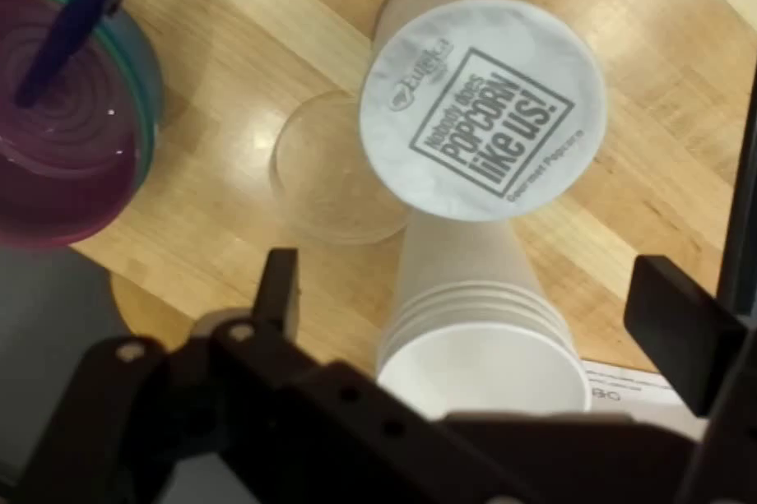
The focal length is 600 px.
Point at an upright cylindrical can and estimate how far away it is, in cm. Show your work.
Location: (483, 108)
Opposite edges: (359, 108), (606, 108)
Apparent size = 606 - 359 = 247 px
Actual size ≈ 7.5 cm
Depth = focal length × actual size / apparent size = 600 × 7.5 / 247 = 18.2 cm
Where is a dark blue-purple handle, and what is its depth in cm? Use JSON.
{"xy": [75, 26], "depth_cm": 19.5}
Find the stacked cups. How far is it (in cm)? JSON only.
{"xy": [483, 372], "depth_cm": 21.7}
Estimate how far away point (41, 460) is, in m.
0.081
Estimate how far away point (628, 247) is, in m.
0.316
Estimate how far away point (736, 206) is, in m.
0.295
